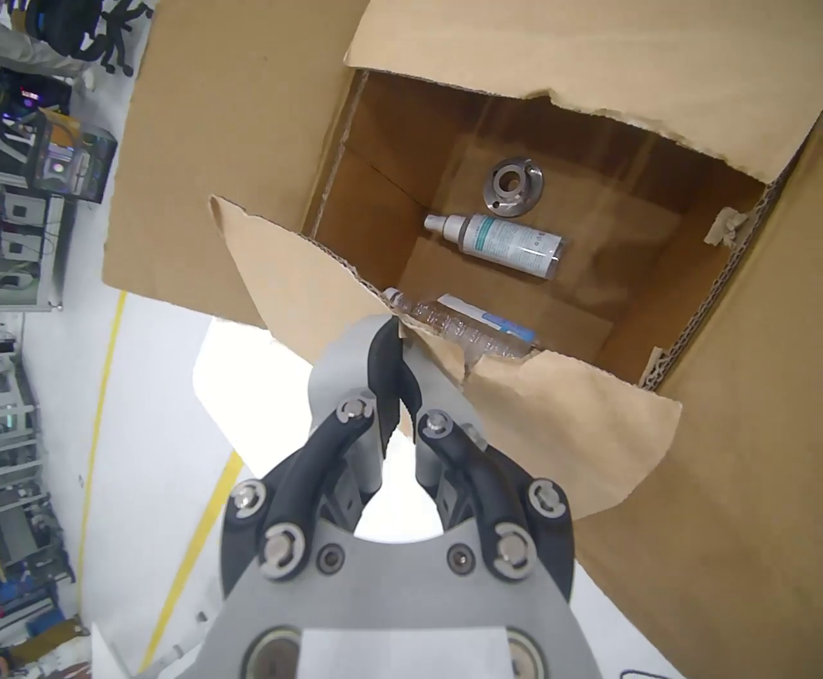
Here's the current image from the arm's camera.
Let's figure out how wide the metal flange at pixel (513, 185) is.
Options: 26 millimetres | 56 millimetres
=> 56 millimetres
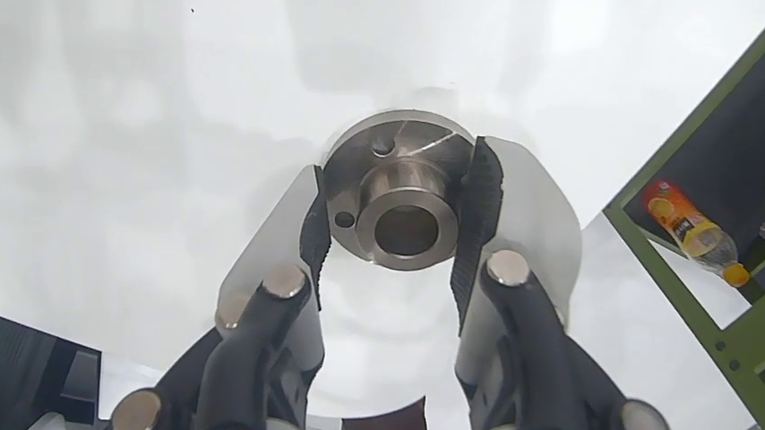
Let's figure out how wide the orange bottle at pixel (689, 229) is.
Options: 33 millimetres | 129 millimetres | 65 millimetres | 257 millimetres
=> 65 millimetres
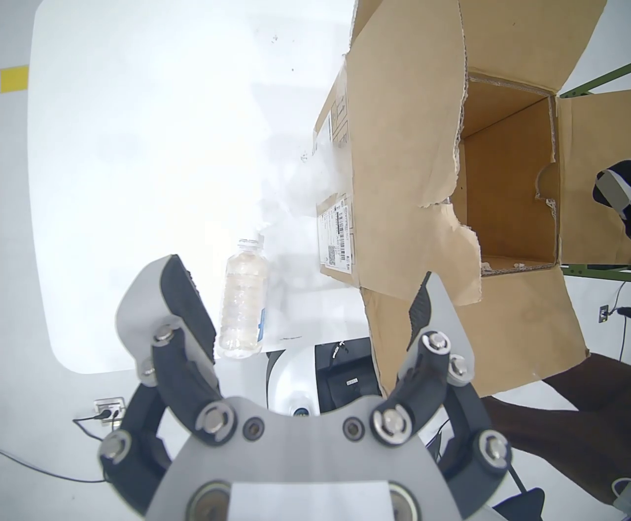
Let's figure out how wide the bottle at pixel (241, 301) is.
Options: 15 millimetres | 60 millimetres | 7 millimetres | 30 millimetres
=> 60 millimetres
